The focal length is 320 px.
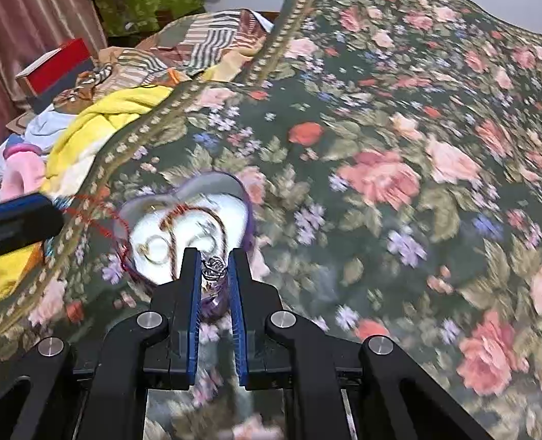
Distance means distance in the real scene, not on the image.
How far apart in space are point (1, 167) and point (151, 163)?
0.681 meters

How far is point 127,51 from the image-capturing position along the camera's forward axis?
77.9cm

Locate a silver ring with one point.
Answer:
(214, 268)

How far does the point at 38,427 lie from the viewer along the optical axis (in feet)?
0.125

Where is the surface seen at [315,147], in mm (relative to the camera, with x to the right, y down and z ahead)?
(38, -59, 254)

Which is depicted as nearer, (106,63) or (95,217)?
(95,217)

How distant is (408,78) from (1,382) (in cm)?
51.8

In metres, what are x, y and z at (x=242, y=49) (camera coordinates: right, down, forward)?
(-0.049, -0.352, 0.587)

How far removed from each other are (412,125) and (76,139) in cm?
44.2

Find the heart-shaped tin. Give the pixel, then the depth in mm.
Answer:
(188, 211), 220 mm

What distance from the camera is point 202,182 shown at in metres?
0.226

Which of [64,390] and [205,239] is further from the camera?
[205,239]

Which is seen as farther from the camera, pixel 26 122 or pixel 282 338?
pixel 26 122

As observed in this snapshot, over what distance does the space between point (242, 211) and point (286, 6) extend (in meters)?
0.528

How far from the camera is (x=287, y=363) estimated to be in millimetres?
72

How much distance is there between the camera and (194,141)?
287mm

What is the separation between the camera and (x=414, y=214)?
8.13 inches

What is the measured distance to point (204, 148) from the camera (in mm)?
283

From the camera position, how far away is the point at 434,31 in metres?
0.496
